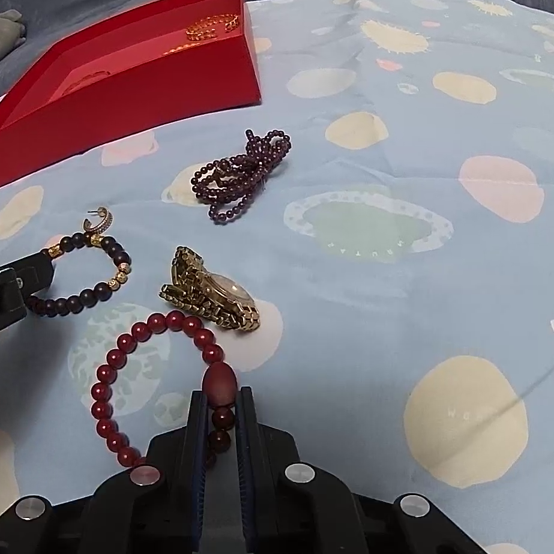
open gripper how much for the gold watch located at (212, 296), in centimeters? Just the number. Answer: 1.8
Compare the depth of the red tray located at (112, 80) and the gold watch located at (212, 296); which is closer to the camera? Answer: gold watch
